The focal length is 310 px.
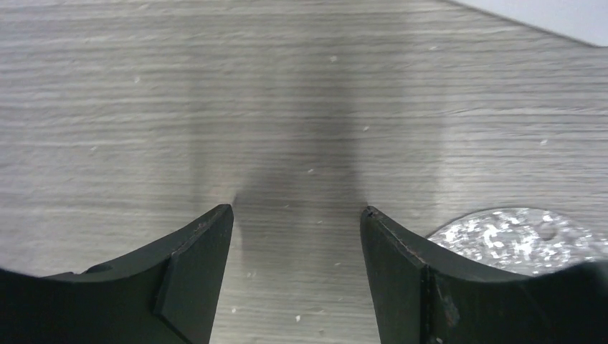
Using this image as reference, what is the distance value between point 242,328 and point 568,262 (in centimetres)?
16.5

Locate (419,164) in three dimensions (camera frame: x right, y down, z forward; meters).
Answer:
(0.056, -0.005, 0.146)

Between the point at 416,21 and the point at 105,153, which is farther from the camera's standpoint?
the point at 105,153

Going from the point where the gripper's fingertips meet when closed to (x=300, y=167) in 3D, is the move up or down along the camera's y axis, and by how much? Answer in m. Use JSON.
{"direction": "up", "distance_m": 0.022}

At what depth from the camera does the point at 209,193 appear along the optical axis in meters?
0.157

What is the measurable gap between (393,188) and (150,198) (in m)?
0.123

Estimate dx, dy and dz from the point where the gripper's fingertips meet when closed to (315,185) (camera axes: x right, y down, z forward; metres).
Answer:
(0.010, -0.014, 0.003)

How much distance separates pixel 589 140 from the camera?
13.8 centimetres

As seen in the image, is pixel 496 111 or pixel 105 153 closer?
pixel 496 111

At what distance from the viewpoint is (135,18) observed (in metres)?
0.149

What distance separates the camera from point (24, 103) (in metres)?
0.160

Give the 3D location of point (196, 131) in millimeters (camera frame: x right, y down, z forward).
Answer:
(-51, -22, 154)

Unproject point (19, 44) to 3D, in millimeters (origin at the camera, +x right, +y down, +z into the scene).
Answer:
(-143, -67, 156)

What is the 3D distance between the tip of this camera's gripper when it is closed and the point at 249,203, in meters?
0.024

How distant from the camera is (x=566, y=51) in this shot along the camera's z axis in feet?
0.438

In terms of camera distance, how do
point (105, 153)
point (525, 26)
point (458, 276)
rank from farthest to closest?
1. point (105, 153)
2. point (525, 26)
3. point (458, 276)

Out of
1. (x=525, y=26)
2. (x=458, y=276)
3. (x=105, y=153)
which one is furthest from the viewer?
(x=105, y=153)

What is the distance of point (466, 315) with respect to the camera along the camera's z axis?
5.7 centimetres

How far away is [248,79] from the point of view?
0.485 ft

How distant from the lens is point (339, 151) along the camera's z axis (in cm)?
14.9

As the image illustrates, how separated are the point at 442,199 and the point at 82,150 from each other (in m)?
0.184

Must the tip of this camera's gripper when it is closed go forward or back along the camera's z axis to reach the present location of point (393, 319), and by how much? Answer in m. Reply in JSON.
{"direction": "back", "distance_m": 0.050}

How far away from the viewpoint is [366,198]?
5.92 inches

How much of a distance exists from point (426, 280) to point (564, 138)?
118 millimetres

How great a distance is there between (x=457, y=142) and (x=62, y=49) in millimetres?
199

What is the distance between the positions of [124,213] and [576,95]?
0.224 metres
